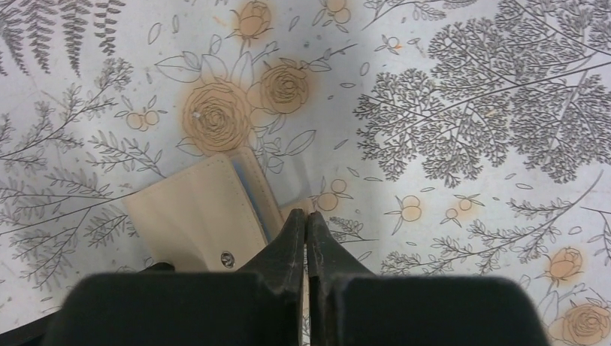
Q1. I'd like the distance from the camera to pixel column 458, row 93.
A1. 17.3 cm.

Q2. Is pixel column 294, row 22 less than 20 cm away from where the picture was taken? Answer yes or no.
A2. Yes.

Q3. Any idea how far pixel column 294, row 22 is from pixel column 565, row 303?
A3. 22.0 cm.

